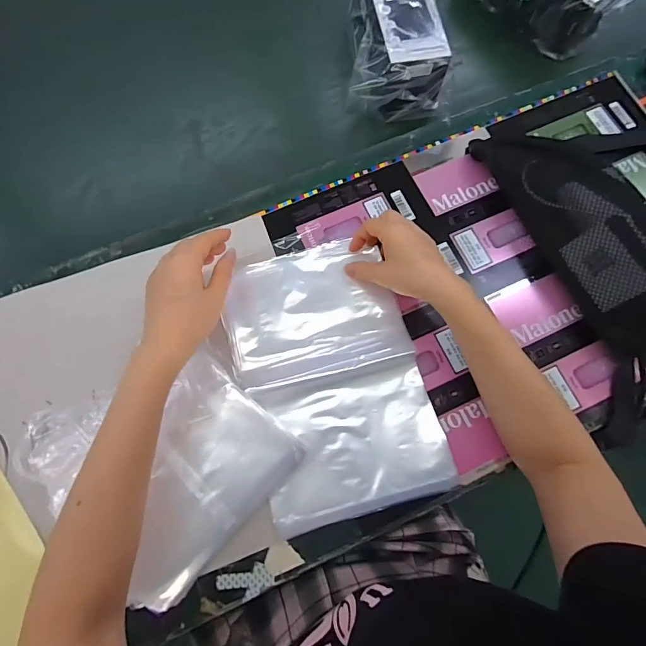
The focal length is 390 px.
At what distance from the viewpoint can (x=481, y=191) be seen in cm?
48.0

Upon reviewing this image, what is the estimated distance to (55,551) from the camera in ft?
0.876

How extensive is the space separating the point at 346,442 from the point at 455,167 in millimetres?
359

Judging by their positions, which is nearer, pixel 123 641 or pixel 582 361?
pixel 123 641

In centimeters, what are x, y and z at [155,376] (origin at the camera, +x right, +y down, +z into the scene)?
(-13.4, 4.3, 31.3)

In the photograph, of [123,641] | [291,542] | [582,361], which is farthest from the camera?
[582,361]

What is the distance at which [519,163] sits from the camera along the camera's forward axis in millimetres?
467

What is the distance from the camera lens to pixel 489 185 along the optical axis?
18.89 inches

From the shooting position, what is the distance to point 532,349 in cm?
43.0

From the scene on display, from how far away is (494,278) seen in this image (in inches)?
17.86

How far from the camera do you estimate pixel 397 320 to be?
1.418ft

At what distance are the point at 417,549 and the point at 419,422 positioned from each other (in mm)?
178

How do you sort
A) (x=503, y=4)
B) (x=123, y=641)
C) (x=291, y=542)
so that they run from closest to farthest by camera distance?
1. (x=123, y=641)
2. (x=291, y=542)
3. (x=503, y=4)

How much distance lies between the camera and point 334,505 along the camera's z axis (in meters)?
0.381

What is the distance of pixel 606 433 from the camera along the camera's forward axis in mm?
416

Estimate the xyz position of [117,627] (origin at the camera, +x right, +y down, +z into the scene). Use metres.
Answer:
(-0.149, 0.221, 0.285)

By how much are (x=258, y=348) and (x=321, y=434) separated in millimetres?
113

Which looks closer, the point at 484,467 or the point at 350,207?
the point at 484,467

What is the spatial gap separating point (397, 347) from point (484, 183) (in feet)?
0.786

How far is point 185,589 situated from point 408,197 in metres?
0.479

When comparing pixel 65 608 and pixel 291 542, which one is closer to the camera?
pixel 65 608

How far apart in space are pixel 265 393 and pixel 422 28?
1.491ft

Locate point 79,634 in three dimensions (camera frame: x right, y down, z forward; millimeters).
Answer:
(-161, 206, 259)
